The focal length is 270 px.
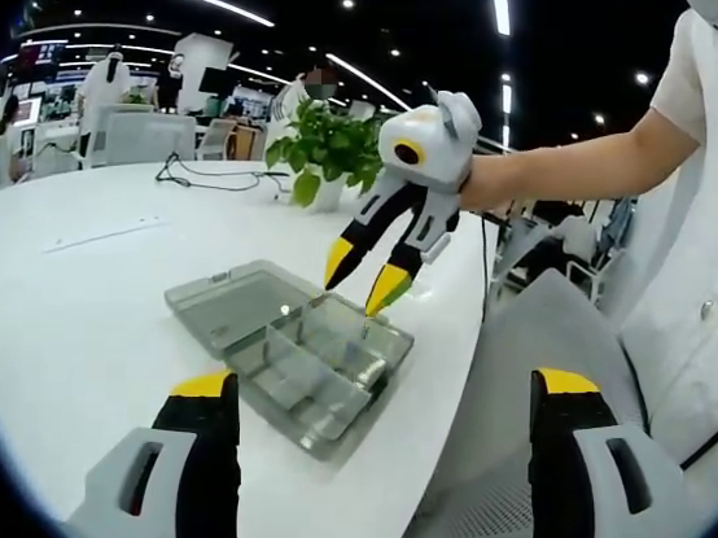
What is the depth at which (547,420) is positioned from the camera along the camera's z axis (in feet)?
0.197

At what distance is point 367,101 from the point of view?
4.810 metres

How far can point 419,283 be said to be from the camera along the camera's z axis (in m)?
0.526

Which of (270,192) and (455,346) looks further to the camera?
(270,192)

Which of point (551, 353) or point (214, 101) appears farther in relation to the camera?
point (214, 101)

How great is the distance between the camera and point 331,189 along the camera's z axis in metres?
0.732

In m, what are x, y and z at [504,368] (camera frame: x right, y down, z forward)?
(0.176, 0.125, 0.285)

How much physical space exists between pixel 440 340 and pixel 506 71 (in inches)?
176.34

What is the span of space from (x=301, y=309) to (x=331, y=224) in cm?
42.5

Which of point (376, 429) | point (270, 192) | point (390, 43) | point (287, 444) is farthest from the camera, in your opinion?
point (390, 43)

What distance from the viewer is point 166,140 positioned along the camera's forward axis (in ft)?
2.821

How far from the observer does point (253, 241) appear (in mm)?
480

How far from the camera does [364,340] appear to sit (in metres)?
0.312

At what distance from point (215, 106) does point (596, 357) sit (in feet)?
13.892

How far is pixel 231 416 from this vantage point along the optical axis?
0.252ft

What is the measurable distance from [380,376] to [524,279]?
3019 mm

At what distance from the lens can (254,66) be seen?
4.227 meters

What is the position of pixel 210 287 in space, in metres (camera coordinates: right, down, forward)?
(-0.175, 0.023, 0.289)

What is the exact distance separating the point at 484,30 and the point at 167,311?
402.2 centimetres

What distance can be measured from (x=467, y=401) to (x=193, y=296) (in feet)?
1.093

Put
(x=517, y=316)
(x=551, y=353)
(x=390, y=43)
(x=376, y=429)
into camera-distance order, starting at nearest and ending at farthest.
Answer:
(x=376, y=429), (x=551, y=353), (x=517, y=316), (x=390, y=43)

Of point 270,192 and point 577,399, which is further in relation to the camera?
point 270,192

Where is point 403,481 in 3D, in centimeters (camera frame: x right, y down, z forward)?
(3.2, 17.7, 17.4)
